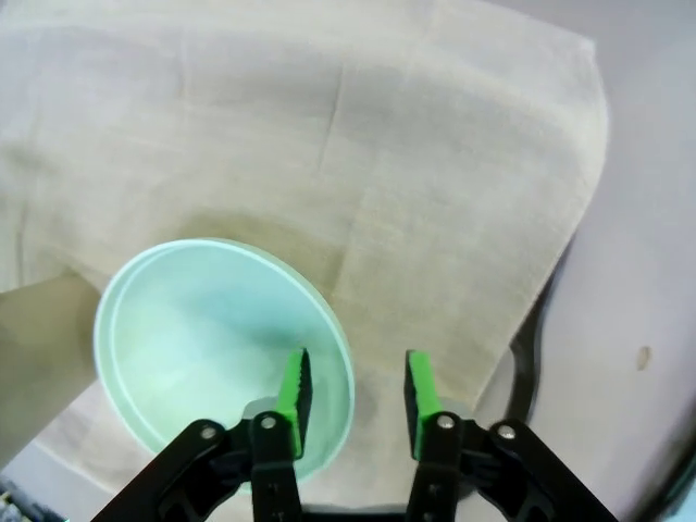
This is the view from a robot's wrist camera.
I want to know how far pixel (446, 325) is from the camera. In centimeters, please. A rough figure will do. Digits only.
18

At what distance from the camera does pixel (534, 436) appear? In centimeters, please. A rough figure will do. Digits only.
10

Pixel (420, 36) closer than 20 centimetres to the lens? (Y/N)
Y.

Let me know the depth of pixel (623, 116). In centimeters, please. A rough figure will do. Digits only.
16

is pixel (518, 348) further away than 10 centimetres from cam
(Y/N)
Y.

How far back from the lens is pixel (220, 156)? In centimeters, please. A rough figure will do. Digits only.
18

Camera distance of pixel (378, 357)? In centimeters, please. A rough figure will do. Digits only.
19

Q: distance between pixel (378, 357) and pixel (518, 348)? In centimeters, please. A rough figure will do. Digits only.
7

